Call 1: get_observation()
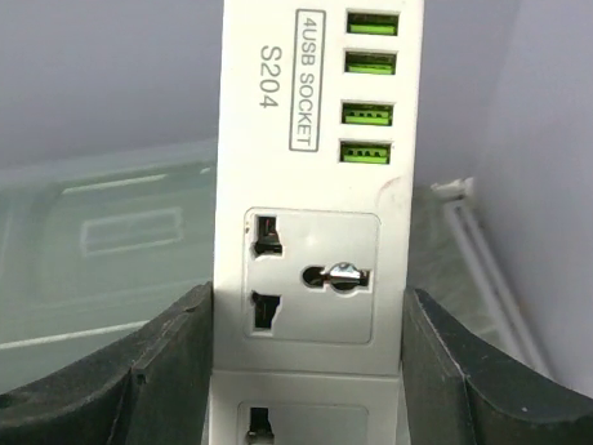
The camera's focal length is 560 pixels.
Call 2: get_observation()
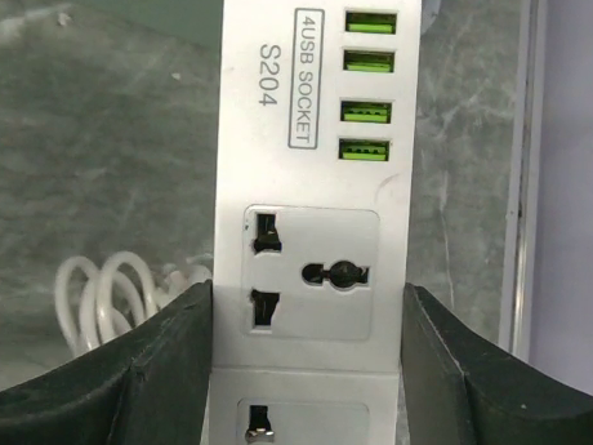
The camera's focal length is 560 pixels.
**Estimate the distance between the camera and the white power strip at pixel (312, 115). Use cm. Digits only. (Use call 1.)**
13.4

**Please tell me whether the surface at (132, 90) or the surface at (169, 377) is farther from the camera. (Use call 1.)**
surface at (132, 90)

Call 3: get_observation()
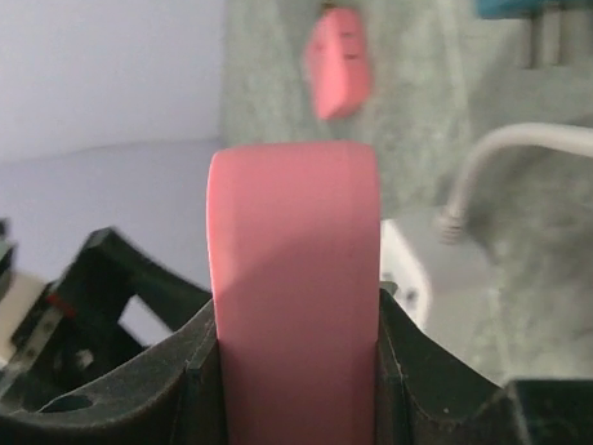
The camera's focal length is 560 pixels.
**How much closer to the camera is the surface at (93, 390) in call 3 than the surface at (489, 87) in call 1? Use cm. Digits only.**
55.5

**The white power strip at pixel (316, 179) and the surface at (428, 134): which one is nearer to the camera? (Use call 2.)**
white power strip at pixel (316, 179)

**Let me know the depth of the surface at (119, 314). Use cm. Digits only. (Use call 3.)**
38.1

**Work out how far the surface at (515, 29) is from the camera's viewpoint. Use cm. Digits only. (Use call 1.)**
57.2

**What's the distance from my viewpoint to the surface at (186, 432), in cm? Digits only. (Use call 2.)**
11.6

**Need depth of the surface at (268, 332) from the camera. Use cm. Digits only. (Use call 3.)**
10.3

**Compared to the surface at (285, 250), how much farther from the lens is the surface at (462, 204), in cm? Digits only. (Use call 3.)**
12.7

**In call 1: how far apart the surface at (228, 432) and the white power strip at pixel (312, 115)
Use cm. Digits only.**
8.1

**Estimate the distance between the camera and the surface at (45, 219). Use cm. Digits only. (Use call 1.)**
49.0

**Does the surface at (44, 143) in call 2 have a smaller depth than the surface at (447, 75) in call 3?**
no

